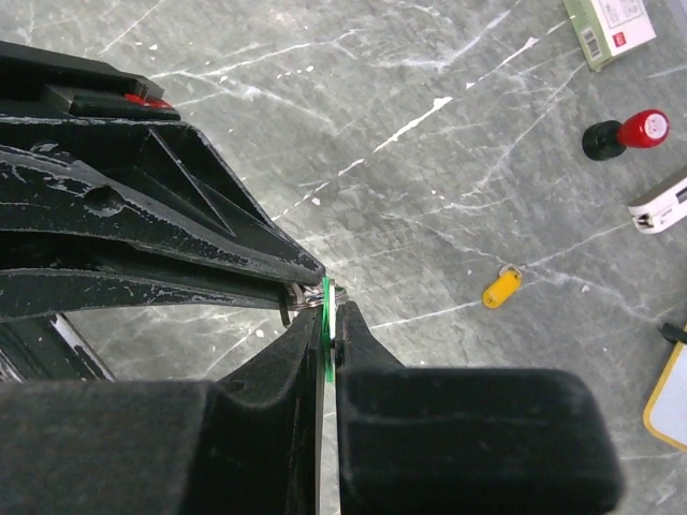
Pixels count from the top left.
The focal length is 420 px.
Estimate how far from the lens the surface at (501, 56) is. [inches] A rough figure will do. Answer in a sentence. Along the camera's viewing axis, the surface at (501, 56) is 17in out.
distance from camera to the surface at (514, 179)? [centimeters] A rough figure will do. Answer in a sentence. Along the camera's viewing axis, the surface at (514, 179) is 45cm out.
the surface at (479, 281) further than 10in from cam yes
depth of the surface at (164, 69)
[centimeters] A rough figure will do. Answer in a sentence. From where the picture was taken, the surface at (164, 69) is about 39cm away.
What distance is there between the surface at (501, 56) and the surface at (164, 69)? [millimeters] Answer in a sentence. The surface at (501, 56) and the surface at (164, 69) sit about 337mm from each other.
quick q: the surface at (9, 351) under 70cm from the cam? yes
